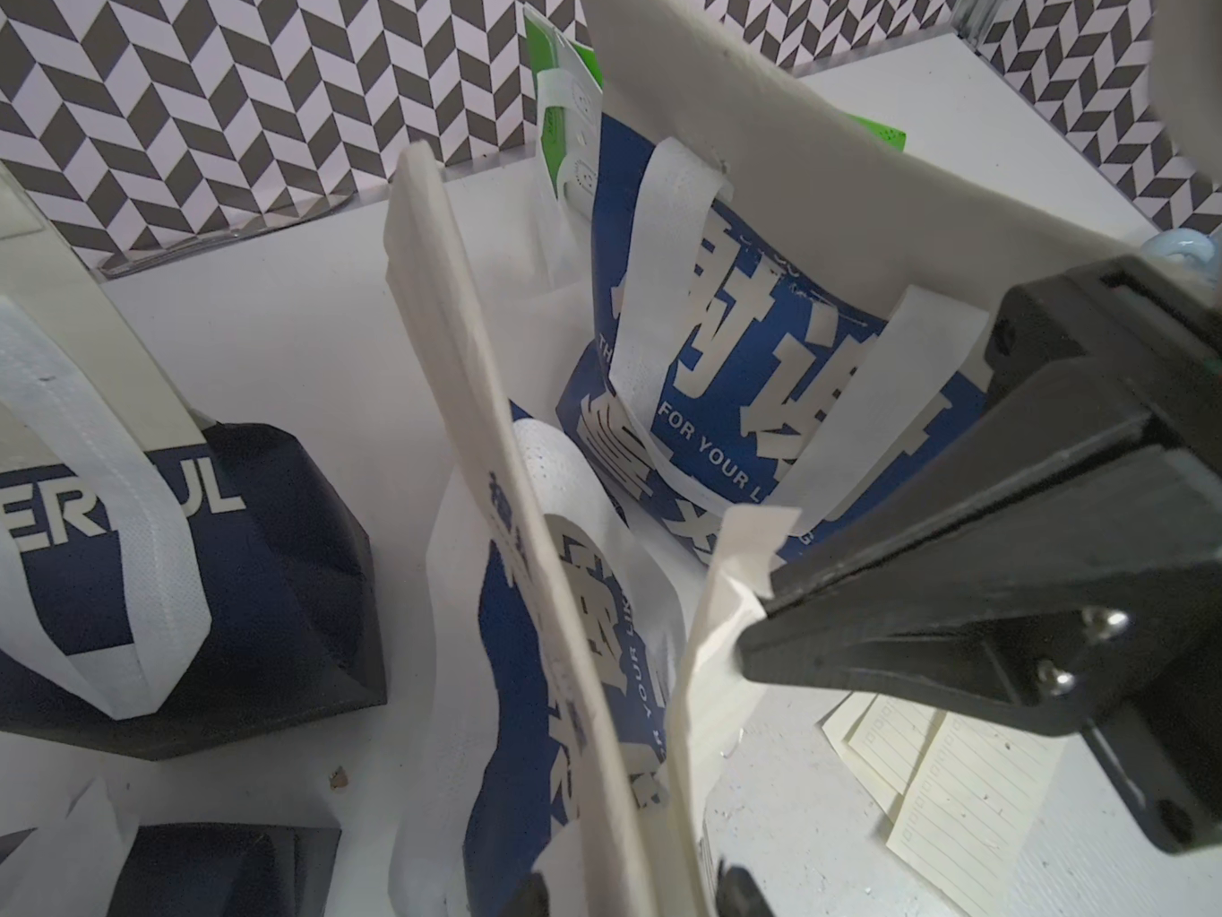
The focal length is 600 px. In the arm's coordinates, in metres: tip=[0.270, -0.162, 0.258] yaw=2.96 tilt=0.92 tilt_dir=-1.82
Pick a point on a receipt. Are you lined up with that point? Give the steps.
Receipt: at (970, 801)
Going straight down, the gripper lands at: (606, 887)
Offset right in the picture ≈ 0.230 m
Offset up in the picture ≈ 0.030 m
Picture right, in the arm's axes = (cos(yaw), sin(yaw)) = (cos(2.96), sin(2.96)) = (-0.984, 0.181)
Picture up, in the arm's axes = (-sin(yaw), cos(yaw)) = (-0.181, -0.984)
Move = offset right × picture right + offset up × picture up = 0.230 × (-0.984, 0.181) + 0.030 × (-0.181, -0.984) = (-0.232, 0.012) m
New position = tip + move = (0.270, -0.162) + (-0.232, 0.012) = (0.038, -0.150) m
Length of the move = √((-0.232)² + 0.012²) = 0.232 m
Lined up (within 0.02 m)? 0.232 ≥ 0.02, so no
